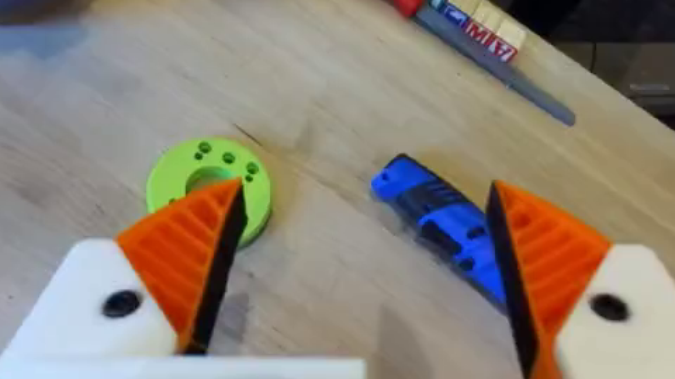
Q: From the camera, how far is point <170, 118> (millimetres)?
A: ~411 mm
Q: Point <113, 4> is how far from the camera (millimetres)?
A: ~435 mm
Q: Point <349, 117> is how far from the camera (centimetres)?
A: ~46.0 cm
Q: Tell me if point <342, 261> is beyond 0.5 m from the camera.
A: no
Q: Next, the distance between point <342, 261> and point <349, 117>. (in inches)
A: ~5.2 in
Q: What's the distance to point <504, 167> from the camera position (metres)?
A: ~0.489 m
